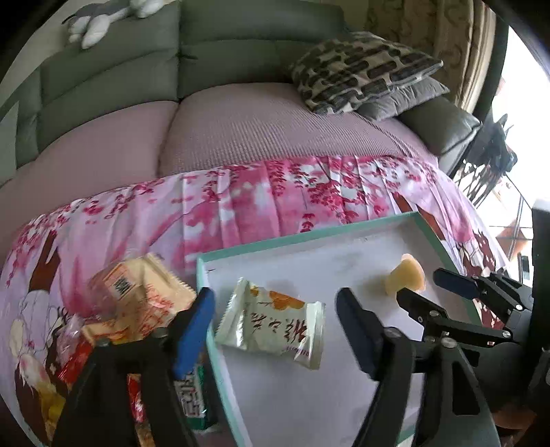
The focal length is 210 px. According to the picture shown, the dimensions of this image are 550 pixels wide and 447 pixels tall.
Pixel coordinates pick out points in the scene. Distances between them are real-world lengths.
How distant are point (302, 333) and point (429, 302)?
0.104m

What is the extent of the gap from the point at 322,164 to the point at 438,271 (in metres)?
0.249

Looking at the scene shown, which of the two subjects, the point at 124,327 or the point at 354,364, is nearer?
the point at 124,327

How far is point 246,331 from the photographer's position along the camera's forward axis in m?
0.162

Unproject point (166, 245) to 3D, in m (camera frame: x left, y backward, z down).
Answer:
(0.122, -0.219, 0.010)

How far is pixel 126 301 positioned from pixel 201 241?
4.22 inches

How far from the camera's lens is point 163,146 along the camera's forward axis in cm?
41.9

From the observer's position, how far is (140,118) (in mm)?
474

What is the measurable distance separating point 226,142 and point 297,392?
393 mm

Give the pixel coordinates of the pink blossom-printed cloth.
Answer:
[241, 206]

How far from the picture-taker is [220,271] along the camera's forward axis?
0.669 feet

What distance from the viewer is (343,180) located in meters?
0.312

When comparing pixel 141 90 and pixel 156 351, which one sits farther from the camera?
pixel 141 90

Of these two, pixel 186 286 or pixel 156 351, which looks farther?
pixel 186 286

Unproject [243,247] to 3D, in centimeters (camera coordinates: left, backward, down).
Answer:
(2.9, -19.7, 1.0)

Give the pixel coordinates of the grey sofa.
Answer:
(223, 52)

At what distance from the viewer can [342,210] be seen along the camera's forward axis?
273 mm

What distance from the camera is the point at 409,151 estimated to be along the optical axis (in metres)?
0.456

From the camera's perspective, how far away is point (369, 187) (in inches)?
12.27
